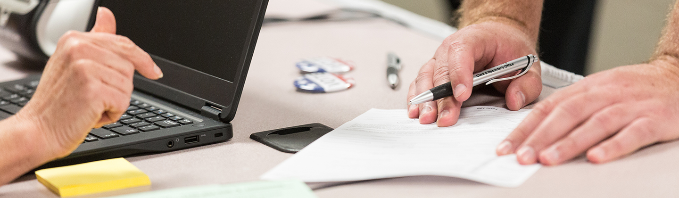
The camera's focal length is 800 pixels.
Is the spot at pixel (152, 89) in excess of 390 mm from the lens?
Yes.
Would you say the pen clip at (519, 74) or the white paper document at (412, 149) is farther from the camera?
The pen clip.
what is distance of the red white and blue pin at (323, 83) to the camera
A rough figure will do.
Approx. 954 mm.
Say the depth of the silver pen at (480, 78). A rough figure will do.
Approx. 806 mm.
